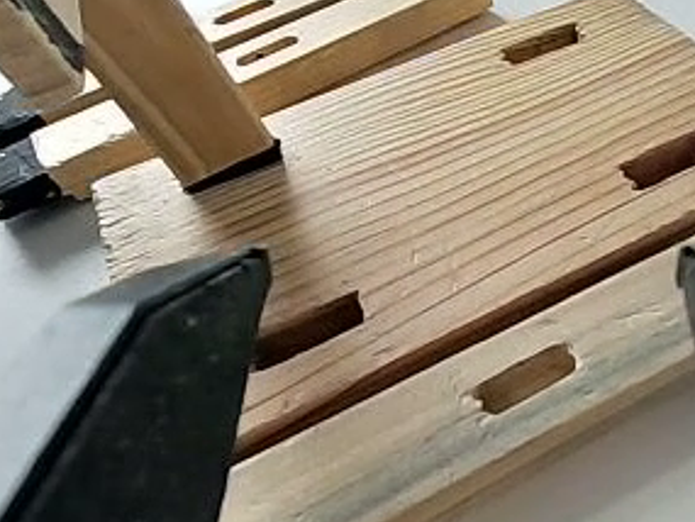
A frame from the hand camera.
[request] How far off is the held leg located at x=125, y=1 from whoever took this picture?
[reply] 221 mm
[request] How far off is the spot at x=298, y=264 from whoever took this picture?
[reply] 236 mm
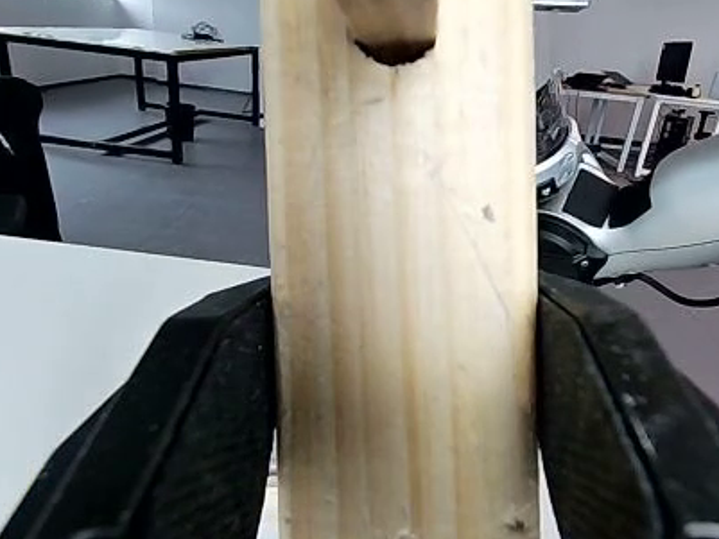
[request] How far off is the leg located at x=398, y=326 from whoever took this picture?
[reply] 81 mm
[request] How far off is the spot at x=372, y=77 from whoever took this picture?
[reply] 77 mm
